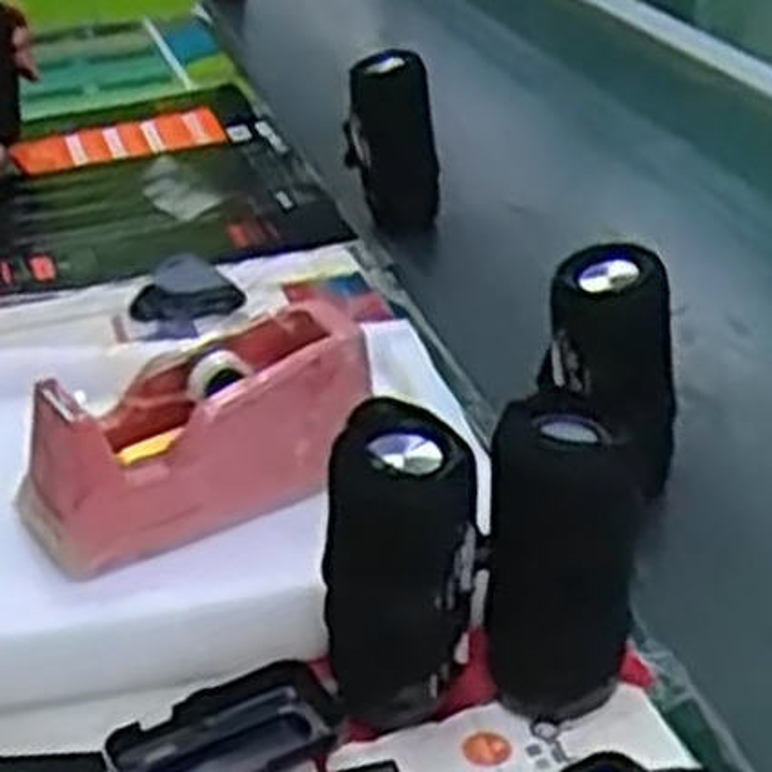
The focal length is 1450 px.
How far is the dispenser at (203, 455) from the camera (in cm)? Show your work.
Edge pixels: (16, 495), (371, 389)
Actual size ≈ 20.7 cm
Size in the image = √((371 − 16)² + (495 − 389)²) = 370 px
Distance = focal length × actual size / size in the image = 1450 × 20.7 / 370 = 81.1 cm
